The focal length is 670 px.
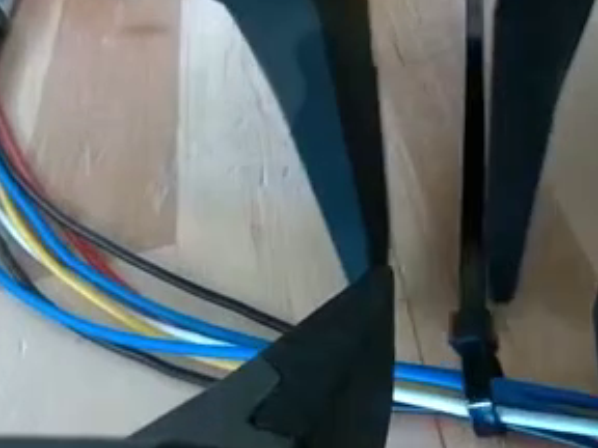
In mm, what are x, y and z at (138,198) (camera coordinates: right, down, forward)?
(-39, -7, 181)

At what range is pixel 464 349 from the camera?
4.83 inches

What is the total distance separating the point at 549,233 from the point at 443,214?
2.4 cm

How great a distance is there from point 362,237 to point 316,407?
2.52 inches

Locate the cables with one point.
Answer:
[73,268]

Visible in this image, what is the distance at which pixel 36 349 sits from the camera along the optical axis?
15.9 cm

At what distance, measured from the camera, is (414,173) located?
0.160 meters

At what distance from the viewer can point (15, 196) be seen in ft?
0.628

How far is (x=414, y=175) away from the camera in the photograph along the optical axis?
0.526ft

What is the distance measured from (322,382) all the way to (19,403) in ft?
0.335

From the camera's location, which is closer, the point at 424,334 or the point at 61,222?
the point at 424,334

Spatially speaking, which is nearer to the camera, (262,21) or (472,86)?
(262,21)

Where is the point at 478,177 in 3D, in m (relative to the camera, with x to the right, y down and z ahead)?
(0.042, -0.011, 0.153)

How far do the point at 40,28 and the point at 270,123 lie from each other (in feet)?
0.372

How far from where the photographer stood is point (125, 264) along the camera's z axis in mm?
168

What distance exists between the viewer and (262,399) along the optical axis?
66mm

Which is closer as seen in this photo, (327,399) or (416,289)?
(327,399)

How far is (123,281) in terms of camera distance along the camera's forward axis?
165mm
